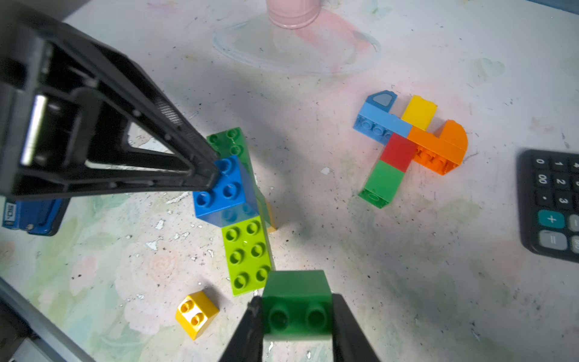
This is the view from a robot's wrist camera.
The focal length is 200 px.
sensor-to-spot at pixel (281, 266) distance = 241 mm
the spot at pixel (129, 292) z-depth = 243 mm
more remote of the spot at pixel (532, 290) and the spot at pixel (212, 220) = The spot at pixel (532, 290)
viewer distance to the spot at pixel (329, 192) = 265 mm
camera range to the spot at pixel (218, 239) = 254 mm
